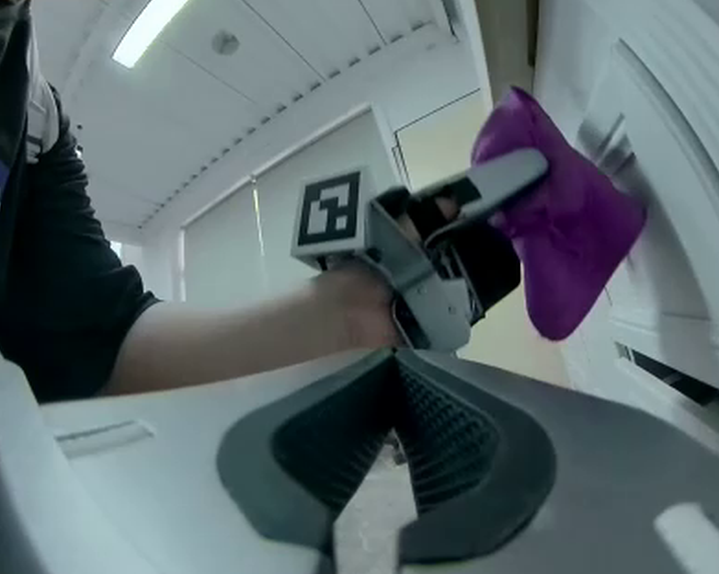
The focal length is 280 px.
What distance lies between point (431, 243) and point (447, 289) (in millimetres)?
33

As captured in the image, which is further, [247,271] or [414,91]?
[247,271]

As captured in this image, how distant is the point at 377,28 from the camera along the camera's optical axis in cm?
182.0

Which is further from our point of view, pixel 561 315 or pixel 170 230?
pixel 170 230

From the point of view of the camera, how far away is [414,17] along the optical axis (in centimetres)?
172.7

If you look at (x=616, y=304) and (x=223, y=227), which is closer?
(x=616, y=304)

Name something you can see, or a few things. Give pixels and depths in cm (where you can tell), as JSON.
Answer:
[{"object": "cloth", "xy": [565, 216], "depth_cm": 14.9}, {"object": "cabinet", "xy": [703, 243]}]

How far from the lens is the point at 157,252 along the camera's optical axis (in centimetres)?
413.0

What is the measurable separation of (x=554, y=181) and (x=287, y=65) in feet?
9.48

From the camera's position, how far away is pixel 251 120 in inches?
106.63

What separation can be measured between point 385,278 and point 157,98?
10.568 ft

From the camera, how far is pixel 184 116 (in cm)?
237.5

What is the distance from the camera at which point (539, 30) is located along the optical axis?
0.14 metres

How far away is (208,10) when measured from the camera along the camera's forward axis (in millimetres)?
1346

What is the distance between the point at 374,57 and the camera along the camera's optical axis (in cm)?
214.3

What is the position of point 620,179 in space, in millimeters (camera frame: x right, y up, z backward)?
(194, 69, -143)

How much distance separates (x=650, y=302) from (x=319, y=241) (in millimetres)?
289

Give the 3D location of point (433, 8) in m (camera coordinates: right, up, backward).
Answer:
(0.547, 2.275, -1.510)
